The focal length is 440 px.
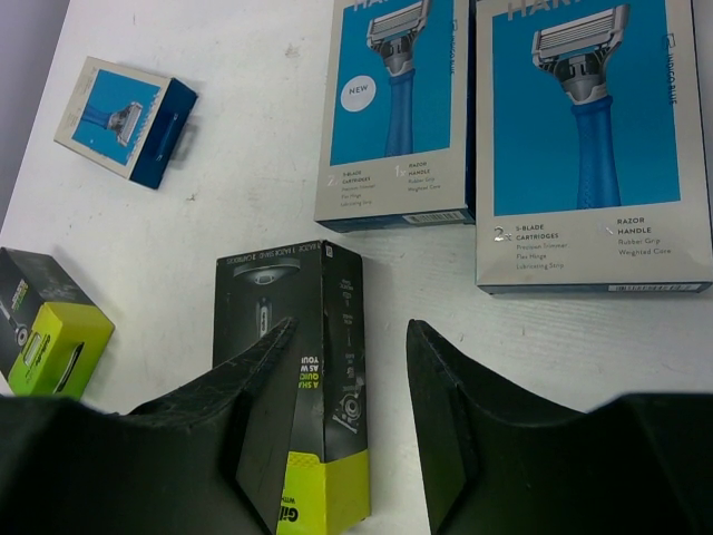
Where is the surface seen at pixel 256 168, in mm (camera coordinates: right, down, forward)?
(-90, -89, 404)

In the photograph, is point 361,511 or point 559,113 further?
point 361,511

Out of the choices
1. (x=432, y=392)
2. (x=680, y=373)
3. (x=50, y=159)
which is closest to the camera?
(x=432, y=392)

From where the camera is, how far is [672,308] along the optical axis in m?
0.233

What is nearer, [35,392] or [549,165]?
[549,165]

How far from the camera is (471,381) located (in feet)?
0.288

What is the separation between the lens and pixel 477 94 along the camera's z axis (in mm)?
273

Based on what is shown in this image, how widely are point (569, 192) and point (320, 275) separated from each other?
15.3cm

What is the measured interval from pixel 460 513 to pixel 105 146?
0.531 meters

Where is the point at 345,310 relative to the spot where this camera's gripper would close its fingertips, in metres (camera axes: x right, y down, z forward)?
(-0.003, 0.011, 0.148)

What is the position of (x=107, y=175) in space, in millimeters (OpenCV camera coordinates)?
(-299, -109, 527)

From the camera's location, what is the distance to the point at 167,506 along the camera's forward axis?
0.056m

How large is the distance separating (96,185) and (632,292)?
1.856 feet

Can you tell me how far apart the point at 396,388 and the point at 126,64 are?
20.82 inches

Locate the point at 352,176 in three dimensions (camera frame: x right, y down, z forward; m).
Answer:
(-0.001, -0.063, 0.308)

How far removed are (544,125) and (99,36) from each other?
2.045 feet

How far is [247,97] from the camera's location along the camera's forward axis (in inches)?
16.86

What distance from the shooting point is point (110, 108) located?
48.8 cm

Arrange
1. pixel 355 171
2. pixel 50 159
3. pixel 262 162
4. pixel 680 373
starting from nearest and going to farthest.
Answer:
pixel 680 373, pixel 355 171, pixel 262 162, pixel 50 159

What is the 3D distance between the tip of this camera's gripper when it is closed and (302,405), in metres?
0.142

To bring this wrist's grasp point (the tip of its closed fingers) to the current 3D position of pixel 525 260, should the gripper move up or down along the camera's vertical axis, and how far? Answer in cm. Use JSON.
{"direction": "up", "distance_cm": 2.2}

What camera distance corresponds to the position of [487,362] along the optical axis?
10.80 inches

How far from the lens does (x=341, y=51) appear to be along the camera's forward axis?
0.335 meters

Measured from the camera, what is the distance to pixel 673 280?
0.681ft

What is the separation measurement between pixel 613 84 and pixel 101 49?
0.630 meters

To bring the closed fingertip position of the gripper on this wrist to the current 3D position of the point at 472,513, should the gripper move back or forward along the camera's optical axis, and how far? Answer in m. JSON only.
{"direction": "back", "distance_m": 0.082}

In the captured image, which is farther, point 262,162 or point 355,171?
point 262,162
